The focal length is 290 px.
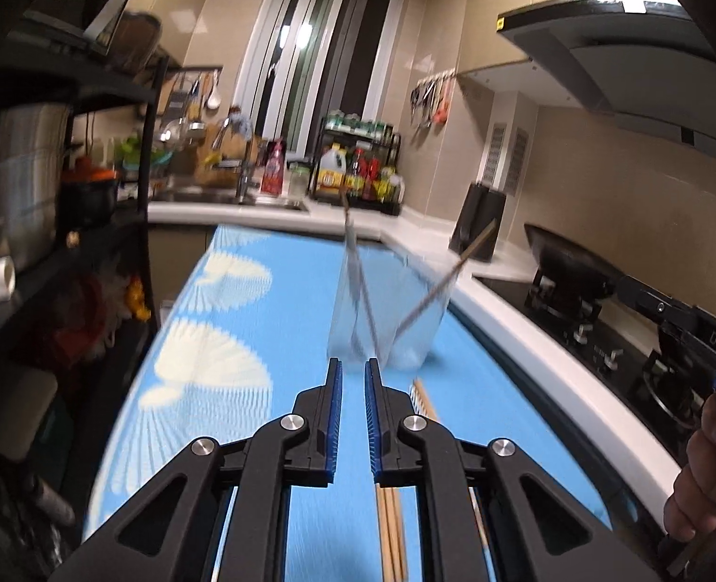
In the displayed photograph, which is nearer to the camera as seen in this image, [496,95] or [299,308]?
[299,308]

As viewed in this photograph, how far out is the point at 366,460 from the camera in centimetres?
24.6

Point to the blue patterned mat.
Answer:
[241, 317]

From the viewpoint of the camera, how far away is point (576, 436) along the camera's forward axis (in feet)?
0.954

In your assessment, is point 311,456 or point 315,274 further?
point 315,274

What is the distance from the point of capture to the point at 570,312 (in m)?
0.579

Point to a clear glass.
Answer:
(385, 313)

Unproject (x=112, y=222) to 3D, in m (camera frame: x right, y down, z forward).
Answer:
(-0.657, -0.186, 0.552)

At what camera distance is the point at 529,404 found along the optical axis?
1.188 feet

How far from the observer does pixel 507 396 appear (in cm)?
36.8

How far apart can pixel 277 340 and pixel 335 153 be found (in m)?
1.080

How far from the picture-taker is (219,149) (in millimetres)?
983

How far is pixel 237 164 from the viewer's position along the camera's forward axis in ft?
3.564

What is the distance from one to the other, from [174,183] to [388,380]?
1376 millimetres

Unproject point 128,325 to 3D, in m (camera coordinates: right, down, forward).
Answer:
(-0.762, 0.112, 0.736)

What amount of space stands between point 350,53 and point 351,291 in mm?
1551

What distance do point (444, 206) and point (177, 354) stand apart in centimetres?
110.9

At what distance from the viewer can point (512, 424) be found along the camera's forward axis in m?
0.315

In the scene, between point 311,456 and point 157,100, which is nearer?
point 311,456
